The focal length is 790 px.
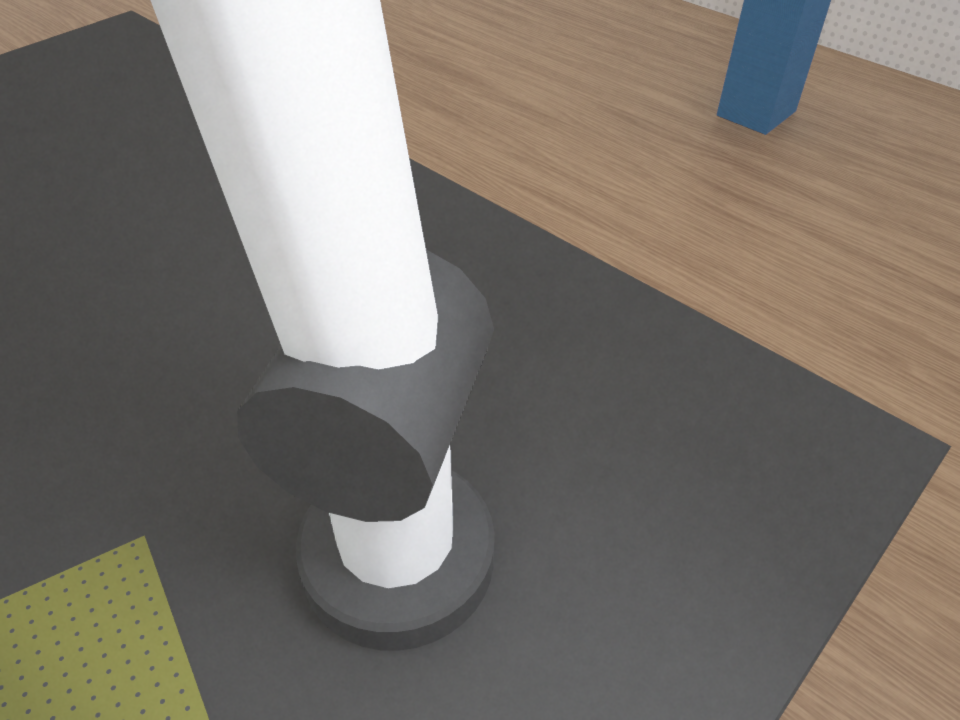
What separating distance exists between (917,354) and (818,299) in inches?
10.29

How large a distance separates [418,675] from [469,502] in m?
0.118

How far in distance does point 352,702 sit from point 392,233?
31.8 centimetres

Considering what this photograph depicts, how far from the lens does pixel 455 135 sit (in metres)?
2.537

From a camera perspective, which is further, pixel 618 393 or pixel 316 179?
pixel 618 393

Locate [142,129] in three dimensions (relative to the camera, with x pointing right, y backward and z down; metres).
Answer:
(-0.416, -0.976, -0.284)

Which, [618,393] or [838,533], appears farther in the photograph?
[618,393]

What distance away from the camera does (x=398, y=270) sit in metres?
0.346

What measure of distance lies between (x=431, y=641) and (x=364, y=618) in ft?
0.165

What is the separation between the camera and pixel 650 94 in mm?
2728

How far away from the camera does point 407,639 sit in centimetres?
50.8

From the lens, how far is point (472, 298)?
1.416 feet

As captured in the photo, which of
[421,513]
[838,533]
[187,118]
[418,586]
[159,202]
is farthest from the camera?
[187,118]

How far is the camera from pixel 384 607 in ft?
1.657

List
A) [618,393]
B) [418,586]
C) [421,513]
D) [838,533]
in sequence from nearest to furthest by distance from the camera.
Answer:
[421,513] → [418,586] → [838,533] → [618,393]

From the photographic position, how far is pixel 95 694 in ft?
1.641

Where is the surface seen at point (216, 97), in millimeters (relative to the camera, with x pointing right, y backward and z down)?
(-93, -278, -92)

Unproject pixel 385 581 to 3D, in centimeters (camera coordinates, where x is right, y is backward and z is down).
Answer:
(-6.1, -50.9, 14.2)

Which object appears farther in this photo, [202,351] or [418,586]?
[202,351]

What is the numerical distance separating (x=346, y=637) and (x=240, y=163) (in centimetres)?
33.8

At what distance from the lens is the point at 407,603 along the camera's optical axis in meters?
0.507

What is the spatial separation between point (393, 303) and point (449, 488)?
174mm

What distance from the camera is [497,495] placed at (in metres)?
0.606
